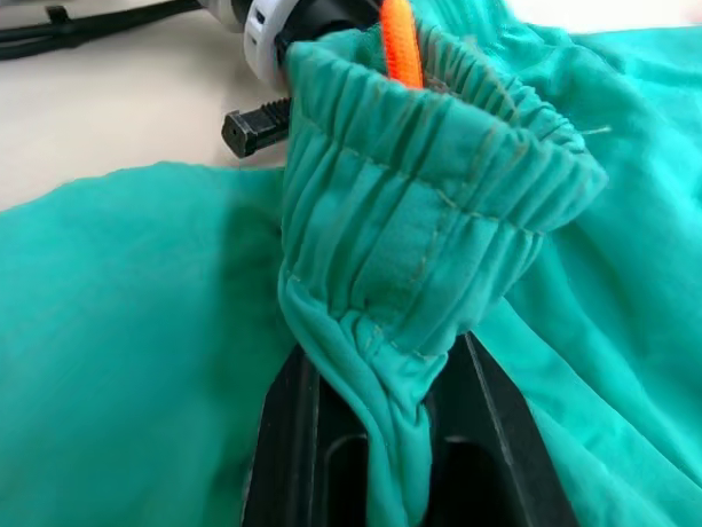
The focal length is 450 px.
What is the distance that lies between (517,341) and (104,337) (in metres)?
0.09

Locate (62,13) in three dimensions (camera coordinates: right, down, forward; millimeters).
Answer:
(-135, -117, 206)

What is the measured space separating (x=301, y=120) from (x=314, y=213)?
0.045ft

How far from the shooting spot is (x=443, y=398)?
0.06 metres

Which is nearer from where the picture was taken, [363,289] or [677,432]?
[363,289]

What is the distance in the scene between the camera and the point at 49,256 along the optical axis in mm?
113

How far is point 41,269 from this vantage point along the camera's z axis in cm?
11.1

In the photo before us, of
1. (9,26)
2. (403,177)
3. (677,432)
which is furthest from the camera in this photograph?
(9,26)

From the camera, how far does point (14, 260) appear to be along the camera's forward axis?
0.11 metres

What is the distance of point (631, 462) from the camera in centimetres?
8.9

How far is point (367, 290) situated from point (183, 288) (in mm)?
65

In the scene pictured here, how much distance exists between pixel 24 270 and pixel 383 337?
9.8 centimetres

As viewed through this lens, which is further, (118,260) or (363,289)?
(118,260)

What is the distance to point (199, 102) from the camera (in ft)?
0.66

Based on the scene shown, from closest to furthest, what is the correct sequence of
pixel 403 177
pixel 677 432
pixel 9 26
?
pixel 403 177, pixel 677 432, pixel 9 26

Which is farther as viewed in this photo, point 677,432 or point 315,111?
point 677,432

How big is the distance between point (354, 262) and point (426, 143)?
0.02 meters

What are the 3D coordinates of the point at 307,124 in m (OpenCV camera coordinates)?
(-0.006, -0.020, 0.064)

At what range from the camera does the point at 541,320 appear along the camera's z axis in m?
0.10

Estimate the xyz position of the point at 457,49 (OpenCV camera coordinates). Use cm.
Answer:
(1.7, -3.4, 7.1)

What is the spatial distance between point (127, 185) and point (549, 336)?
11.7 centimetres

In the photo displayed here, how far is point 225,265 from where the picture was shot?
11.3cm

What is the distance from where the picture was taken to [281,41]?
0.16 m
